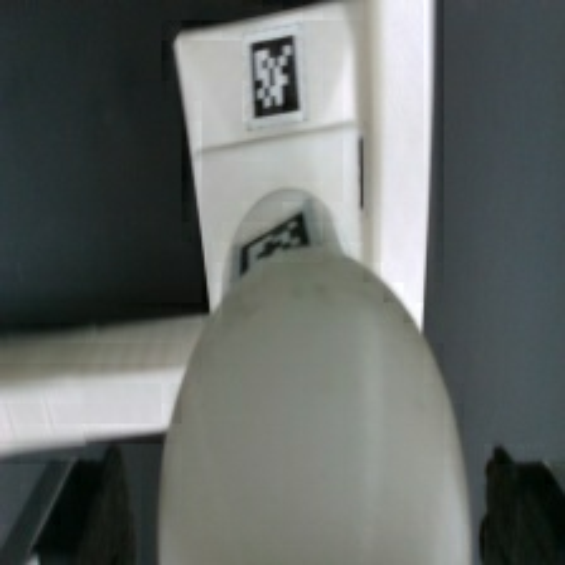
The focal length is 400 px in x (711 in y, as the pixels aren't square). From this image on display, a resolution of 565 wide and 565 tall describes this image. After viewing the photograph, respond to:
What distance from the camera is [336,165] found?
0.14 m

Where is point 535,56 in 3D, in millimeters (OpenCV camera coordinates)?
(120, -60, 192)

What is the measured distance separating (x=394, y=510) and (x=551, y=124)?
18.4 centimetres

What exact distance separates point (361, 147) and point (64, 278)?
162mm

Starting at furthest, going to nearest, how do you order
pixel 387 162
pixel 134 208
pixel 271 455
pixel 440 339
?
1. pixel 440 339
2. pixel 134 208
3. pixel 387 162
4. pixel 271 455

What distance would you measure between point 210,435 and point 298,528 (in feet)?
0.06

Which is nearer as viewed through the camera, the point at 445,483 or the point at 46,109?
the point at 445,483

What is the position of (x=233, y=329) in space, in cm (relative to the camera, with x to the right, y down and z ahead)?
(-1.1, 0.6, 8.2)

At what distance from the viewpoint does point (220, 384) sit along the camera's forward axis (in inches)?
3.10

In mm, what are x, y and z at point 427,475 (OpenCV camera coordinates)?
(27, 21, 76)

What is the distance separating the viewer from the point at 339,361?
0.08 m

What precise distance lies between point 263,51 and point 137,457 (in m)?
0.16

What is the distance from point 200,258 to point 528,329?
0.19 m

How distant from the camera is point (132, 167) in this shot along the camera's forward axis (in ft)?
0.66

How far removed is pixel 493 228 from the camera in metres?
0.21

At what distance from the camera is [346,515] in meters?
0.07

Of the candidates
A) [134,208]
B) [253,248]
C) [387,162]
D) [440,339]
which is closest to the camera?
[253,248]

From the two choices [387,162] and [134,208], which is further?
[134,208]

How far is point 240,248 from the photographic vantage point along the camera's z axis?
0.463 feet

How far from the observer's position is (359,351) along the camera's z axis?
7.8 centimetres

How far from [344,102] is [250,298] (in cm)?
11.1

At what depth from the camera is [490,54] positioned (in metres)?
0.19

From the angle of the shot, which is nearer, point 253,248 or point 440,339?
point 253,248
